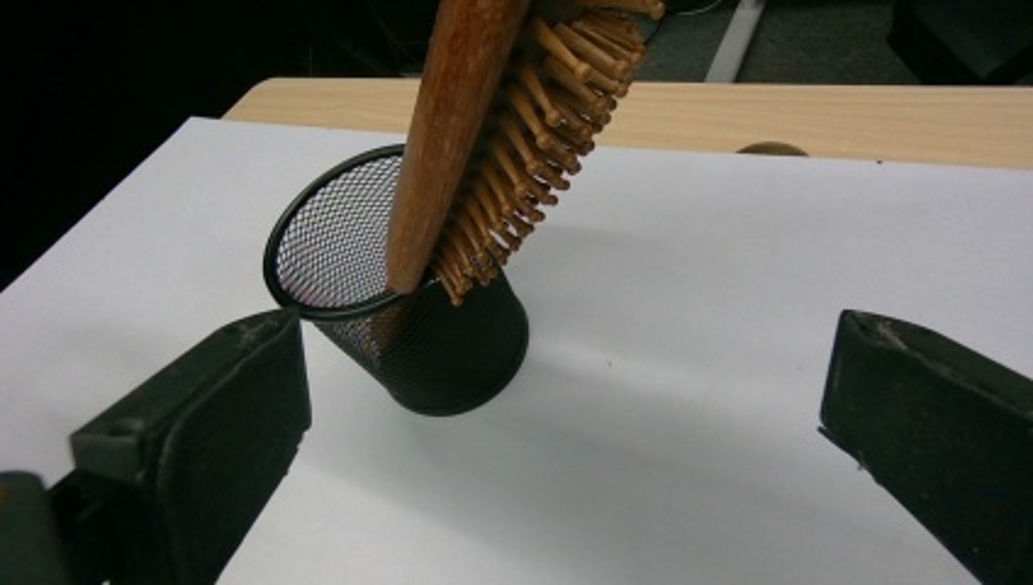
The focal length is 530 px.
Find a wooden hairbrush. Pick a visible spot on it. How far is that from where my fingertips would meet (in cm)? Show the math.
Where the fingertips would meet: pixel (557, 322), depth ≈ 11.2 cm
Wooden hairbrush: pixel (532, 59), depth ≈ 9.5 cm
Forward = object depth − fingertip depth = 9.5 − 11.2 = -1.7 cm
Right of the fingertips ≈ -0.6 cm
Down from the fingertips ≈ -4.8 cm
Distance = √(forward² + right² + down²) = √((-1.7)² + (-0.6)² + (-4.8)²) = 5.1 cm
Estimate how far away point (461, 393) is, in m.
0.247
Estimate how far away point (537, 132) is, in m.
0.098
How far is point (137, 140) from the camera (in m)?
1.167
